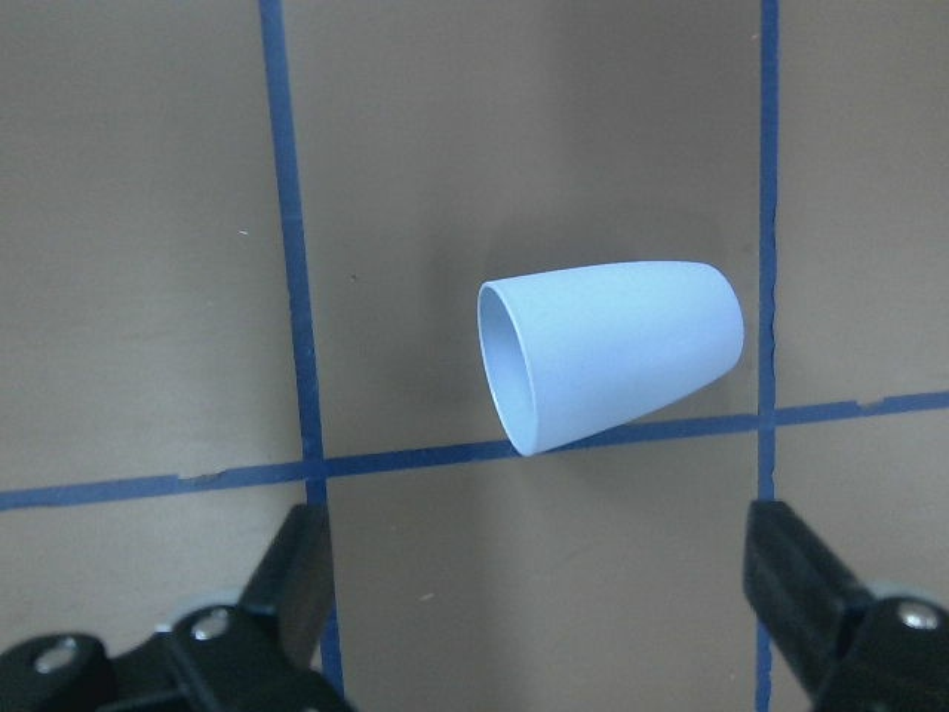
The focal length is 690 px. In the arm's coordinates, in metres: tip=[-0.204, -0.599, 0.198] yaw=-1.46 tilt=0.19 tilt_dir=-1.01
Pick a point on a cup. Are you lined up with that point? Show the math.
Cup: pixel (587, 347)
Where the gripper would land: (454, 384)
Error right in the image: about 0.047 m
Error up in the image: about 0.026 m
Image right, in the arm's axes = (cos(yaw), sin(yaw)) = (cos(-1.46), sin(-1.46)) = (0.111, -0.994)
Image up, in the arm's axes = (-sin(yaw), cos(yaw)) = (0.994, 0.111)
Move = error right * image right + error up * image up = 0.047 * (0.111, -0.994) + 0.026 * (0.994, 0.111) = (0.031, -0.044) m
Goal = tip + move = (-0.204, -0.599) + (0.031, -0.044) = (-0.173, -0.643) m
Distance to move = sqrt(0.031^2 + (-0.044)^2) = 0.054 m
Lined up (within 0.02 m)? 0.054 >= 0.02, so no
